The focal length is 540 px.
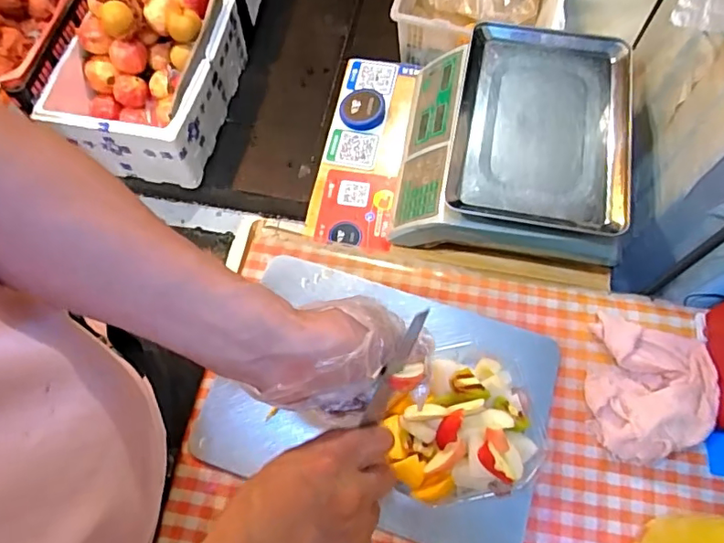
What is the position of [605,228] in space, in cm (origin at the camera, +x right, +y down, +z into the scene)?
(31.4, -5.6, 69.4)

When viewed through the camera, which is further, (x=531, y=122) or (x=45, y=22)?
(x=45, y=22)

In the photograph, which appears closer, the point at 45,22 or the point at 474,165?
the point at 474,165

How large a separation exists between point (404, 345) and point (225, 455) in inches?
10.64

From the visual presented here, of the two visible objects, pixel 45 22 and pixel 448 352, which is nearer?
pixel 448 352

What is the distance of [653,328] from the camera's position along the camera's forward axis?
0.597 m

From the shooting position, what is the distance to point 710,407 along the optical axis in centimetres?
53.4

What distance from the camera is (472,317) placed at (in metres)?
0.612

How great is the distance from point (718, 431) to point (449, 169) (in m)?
0.458

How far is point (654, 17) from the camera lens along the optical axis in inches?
32.38

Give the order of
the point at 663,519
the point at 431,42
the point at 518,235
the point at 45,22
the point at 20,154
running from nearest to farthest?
the point at 20,154
the point at 663,519
the point at 518,235
the point at 431,42
the point at 45,22

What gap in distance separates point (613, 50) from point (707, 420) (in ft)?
1.885

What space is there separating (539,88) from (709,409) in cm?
51.2

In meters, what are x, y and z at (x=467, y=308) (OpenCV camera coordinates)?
(0.121, 0.042, 0.617)

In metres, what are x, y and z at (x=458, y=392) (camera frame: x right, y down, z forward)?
(0.092, 0.115, 0.513)

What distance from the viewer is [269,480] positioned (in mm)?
333

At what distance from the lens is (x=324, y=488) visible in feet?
1.075

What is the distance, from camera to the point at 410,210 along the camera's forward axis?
2.643ft

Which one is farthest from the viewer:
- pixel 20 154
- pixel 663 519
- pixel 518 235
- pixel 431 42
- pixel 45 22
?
pixel 45 22

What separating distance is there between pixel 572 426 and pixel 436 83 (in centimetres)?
60.0

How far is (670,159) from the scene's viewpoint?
78.2cm

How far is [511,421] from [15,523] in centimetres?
38.8

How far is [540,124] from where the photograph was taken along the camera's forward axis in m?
0.804
